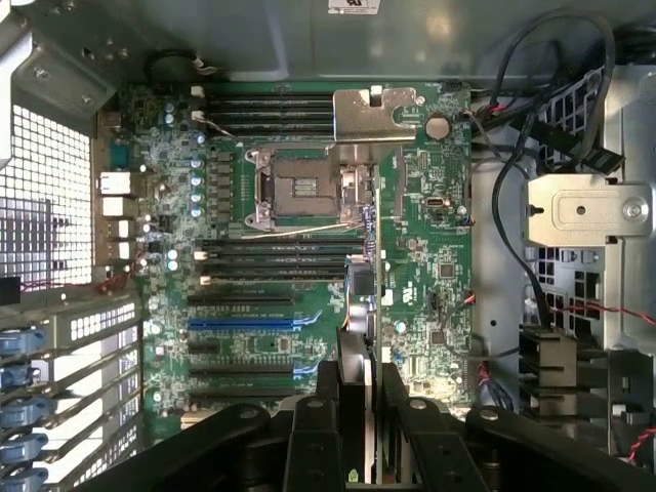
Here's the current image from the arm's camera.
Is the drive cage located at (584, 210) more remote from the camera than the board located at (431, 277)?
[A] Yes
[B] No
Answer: [B] No
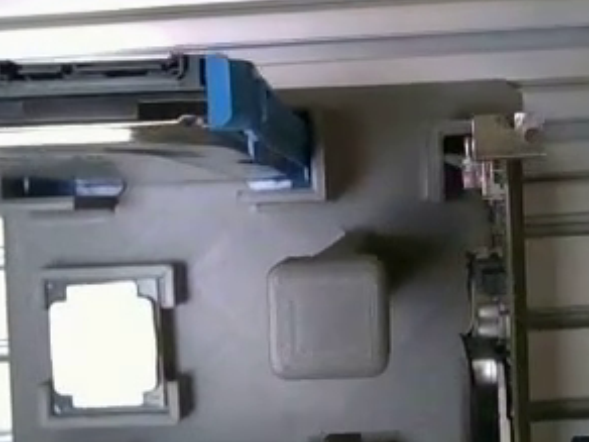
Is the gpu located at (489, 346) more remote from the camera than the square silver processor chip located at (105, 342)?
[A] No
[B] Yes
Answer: [A] No
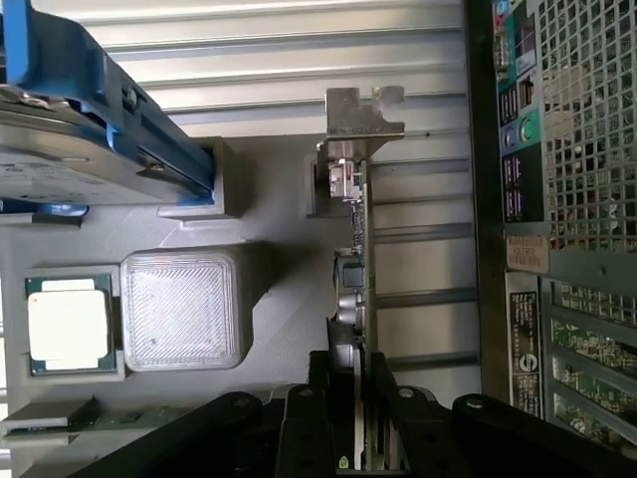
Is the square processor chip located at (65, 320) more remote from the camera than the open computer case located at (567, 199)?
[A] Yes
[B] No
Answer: [A] Yes
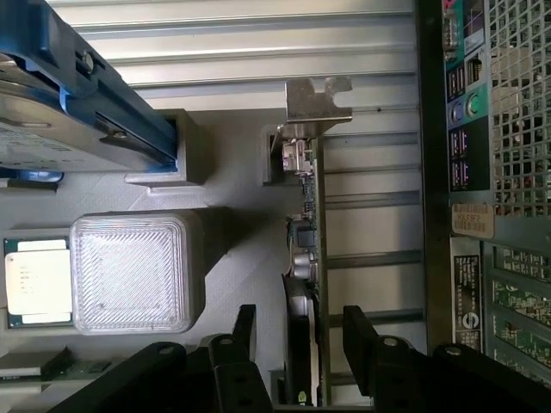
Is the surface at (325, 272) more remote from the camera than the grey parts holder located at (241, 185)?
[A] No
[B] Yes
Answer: [A] No
